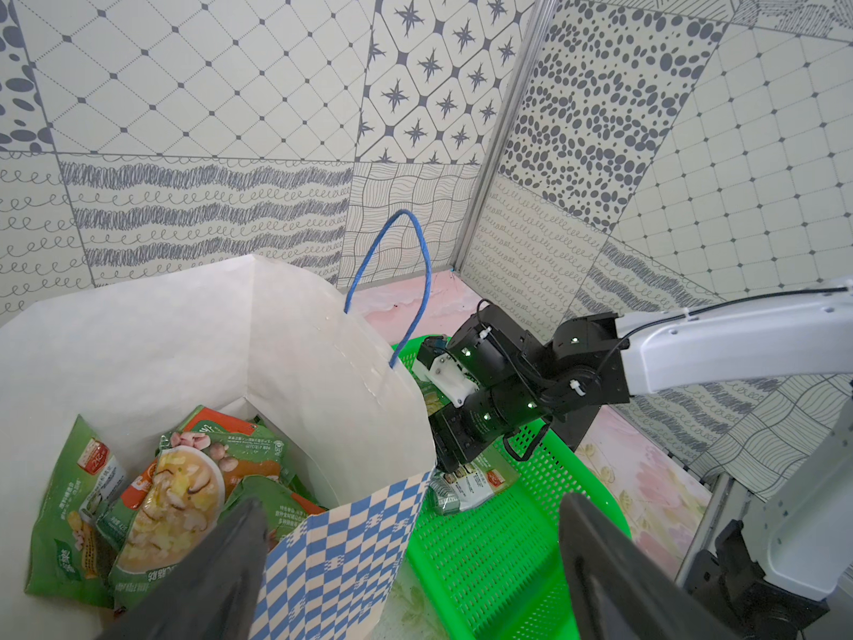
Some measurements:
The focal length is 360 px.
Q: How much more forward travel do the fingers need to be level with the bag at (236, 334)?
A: 27.2 cm
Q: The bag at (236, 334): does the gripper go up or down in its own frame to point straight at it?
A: Down
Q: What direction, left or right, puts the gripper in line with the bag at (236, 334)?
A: Left
